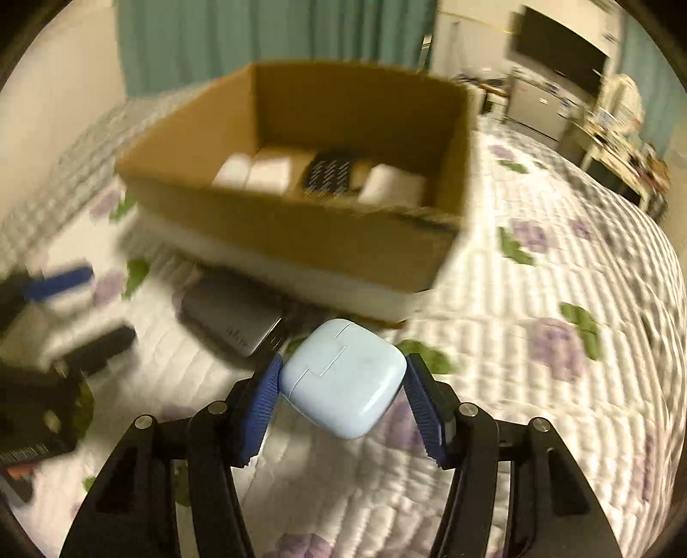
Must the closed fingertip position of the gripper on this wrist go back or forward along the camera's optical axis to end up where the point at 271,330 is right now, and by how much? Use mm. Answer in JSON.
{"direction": "forward", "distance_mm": 29}

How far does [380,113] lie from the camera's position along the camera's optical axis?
213 millimetres

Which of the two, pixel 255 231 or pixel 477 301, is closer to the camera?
pixel 255 231

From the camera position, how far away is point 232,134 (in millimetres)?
230

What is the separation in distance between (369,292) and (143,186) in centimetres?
15.2

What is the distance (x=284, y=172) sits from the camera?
0.228m

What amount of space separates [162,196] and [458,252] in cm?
21.1

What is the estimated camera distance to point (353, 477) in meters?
0.119

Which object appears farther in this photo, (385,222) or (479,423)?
(385,222)

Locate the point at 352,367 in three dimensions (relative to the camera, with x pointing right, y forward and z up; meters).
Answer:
(0.004, 0.105, -0.032)

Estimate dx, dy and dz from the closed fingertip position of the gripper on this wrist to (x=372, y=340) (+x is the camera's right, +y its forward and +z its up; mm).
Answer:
(12, -16, 14)

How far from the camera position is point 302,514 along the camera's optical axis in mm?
109

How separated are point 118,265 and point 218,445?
0.236 metres

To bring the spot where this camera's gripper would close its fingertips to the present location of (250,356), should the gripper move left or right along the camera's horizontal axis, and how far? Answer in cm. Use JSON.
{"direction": "left", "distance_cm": 5.7}

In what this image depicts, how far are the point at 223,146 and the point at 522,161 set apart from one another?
381 mm

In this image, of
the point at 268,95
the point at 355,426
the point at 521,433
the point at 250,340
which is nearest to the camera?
the point at 521,433

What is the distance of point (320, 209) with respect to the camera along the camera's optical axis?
9.5cm

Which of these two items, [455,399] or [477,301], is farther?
[477,301]

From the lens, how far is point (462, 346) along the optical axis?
0.489ft

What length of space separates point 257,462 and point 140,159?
8.98 inches

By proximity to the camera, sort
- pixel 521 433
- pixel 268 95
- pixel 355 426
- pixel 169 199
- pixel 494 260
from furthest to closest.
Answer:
pixel 268 95 → pixel 494 260 → pixel 169 199 → pixel 355 426 → pixel 521 433

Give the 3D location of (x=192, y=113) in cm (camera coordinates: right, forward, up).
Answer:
(-13.3, 16.8, 15.5)

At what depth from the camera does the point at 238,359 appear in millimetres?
164

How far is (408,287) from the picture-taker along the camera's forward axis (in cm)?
12.5

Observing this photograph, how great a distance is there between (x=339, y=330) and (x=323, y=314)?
7.3cm

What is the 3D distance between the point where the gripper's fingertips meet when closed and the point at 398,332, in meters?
0.054

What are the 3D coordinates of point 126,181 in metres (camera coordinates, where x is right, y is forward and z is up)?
(-0.145, 0.122, 0.072)
